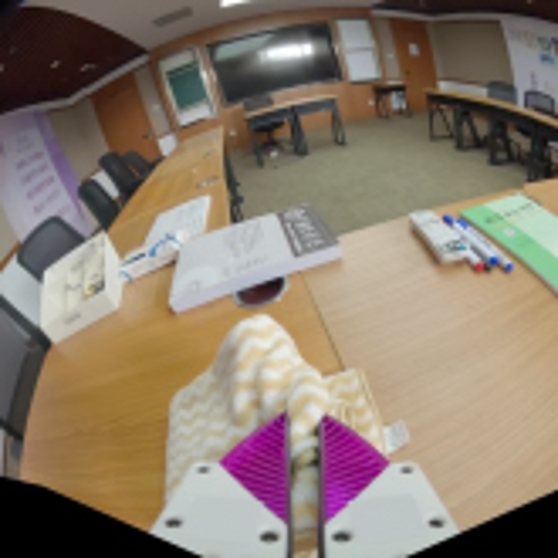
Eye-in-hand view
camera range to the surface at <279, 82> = 457 centimeters
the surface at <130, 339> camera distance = 45 centimeters
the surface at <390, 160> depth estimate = 297 centimeters
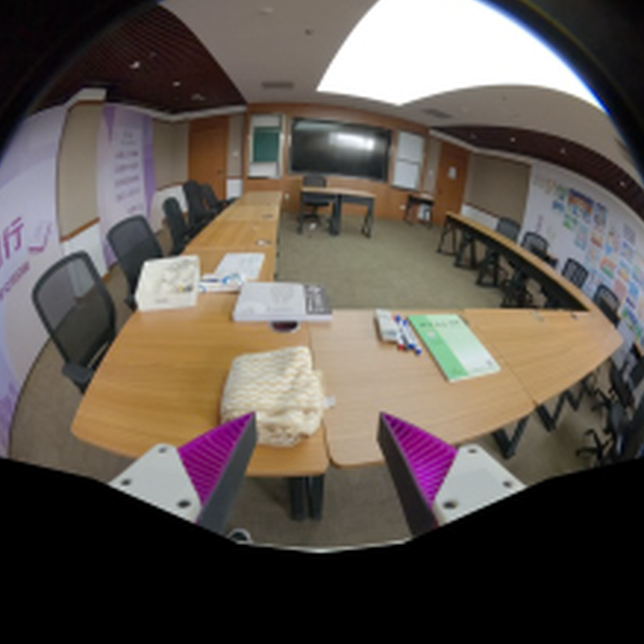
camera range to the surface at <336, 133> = 450 centimeters
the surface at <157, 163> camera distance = 346 centimeters
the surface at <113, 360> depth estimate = 52 centimeters
